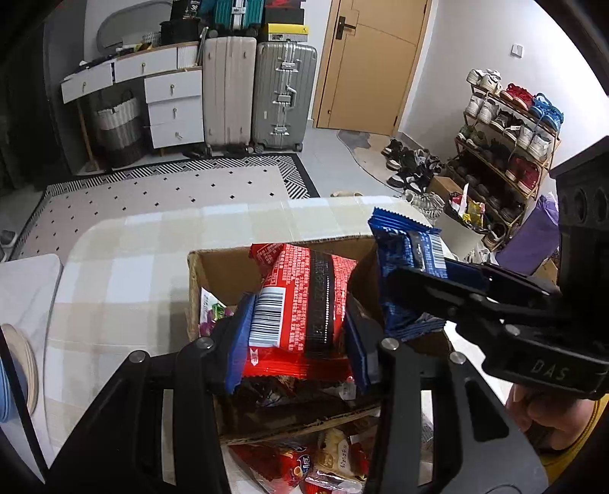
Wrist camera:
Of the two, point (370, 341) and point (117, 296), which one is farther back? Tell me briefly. It's point (117, 296).
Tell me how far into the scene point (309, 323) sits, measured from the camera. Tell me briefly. 9.8 centimeters.
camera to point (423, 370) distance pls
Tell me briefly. About 6.3 centimeters.
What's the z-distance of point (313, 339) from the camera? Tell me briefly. About 9.4 centimeters.
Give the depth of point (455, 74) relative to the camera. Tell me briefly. About 156.8 centimeters.
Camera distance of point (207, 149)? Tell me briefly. The depth is 162.3 centimeters.
